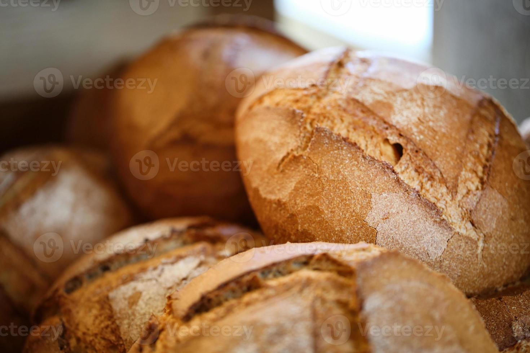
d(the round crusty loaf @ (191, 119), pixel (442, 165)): 26.8 centimeters
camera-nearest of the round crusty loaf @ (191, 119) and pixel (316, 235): Pixel (316, 235)
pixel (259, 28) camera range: 61.9 centimeters
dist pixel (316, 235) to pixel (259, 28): 28.9 centimeters
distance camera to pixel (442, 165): 43.1 centimeters
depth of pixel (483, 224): 43.1 centimeters
